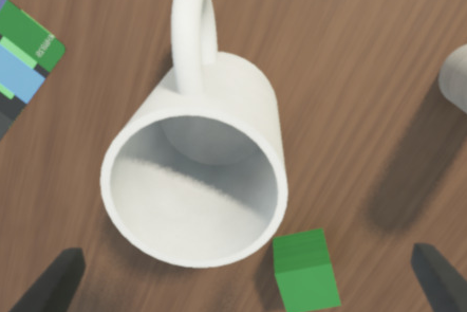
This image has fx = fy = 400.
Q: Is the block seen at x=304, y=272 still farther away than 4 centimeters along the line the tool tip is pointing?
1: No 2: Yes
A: 2: Yes
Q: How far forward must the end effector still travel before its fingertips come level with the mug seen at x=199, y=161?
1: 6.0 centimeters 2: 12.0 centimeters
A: 2: 12.0 centimeters
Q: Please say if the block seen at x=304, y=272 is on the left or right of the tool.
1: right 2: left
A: 1: right
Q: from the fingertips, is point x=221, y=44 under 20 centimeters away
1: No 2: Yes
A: 2: Yes
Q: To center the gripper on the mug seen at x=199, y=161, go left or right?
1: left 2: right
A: 1: left
